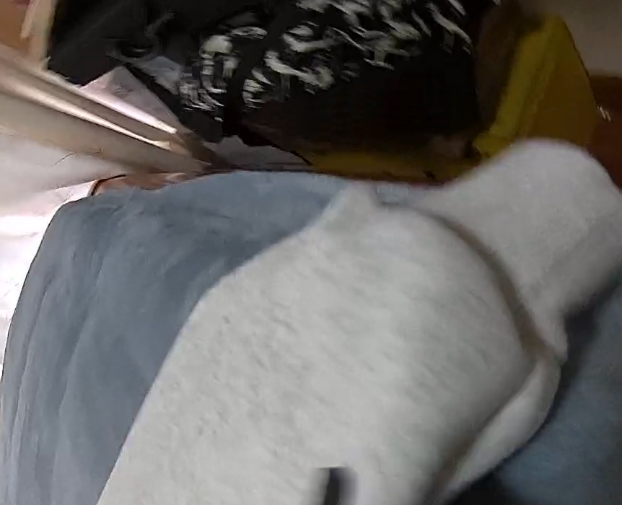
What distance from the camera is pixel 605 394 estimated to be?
0.09 metres

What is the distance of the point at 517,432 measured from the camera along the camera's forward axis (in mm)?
96

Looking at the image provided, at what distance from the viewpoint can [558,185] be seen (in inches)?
4.37

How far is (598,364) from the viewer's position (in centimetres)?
9.7

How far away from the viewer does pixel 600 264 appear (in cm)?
10.4

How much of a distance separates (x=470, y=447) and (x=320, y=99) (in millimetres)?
451

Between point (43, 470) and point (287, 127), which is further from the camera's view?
point (287, 127)

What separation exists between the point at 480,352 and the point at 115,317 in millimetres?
316

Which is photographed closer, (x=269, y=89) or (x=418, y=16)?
(x=418, y=16)

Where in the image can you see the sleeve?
(348, 361)

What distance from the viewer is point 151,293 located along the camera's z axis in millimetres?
294

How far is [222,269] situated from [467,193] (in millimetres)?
150

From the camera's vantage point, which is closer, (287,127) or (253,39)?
(253,39)

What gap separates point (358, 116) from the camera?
20.46 inches

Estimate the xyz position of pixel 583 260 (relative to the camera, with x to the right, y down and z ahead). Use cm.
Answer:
(7.2, -0.2, 10.4)

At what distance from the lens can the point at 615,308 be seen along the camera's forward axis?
4.03 inches

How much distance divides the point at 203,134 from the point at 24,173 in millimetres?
506

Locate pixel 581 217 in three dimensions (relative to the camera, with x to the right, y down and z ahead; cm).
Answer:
(7.3, -1.3, 10.6)
